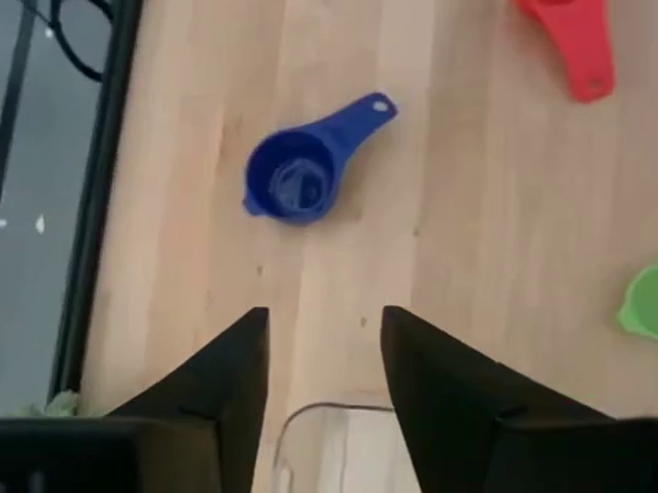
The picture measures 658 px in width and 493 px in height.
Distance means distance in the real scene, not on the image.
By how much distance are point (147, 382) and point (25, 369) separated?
1.363 metres

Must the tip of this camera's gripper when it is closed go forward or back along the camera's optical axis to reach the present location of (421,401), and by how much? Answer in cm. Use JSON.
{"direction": "back", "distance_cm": 2.5}

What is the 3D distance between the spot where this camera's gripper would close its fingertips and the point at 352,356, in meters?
0.276

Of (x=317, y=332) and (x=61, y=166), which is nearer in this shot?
(x=317, y=332)

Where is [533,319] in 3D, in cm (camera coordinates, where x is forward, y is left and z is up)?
(35.6, -15.8, -5.7)

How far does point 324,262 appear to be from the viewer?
1.282ft

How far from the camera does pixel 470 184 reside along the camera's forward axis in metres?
0.378

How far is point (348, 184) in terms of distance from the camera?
1.301 feet

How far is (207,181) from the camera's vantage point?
1.381 feet

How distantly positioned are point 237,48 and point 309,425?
1.184 feet

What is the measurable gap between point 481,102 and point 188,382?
1.252 feet

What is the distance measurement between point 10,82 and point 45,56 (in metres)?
0.179

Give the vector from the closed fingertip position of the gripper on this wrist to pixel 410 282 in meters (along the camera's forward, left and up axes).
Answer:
(0.266, -0.066, -0.010)

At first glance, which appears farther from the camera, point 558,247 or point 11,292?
point 11,292

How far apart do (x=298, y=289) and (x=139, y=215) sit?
18.0 centimetres

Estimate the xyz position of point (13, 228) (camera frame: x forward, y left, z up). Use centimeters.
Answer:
(150.0, 113.8, 6.7)

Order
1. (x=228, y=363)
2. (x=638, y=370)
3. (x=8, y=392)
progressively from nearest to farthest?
1. (x=228, y=363)
2. (x=638, y=370)
3. (x=8, y=392)

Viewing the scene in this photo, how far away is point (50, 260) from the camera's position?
1453mm

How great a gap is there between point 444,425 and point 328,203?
29.0cm

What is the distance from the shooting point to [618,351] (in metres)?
0.343

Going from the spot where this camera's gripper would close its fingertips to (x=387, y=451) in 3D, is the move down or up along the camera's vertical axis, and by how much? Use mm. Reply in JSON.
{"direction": "down", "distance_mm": 146}

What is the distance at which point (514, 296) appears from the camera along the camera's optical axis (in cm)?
36.0

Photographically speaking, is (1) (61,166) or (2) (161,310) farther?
(1) (61,166)

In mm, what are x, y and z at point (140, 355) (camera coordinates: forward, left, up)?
(409, 180, -104)

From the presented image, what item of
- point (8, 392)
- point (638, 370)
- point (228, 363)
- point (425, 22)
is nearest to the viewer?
point (228, 363)

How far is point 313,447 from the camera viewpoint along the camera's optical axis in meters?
0.370

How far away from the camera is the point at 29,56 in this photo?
1.590m
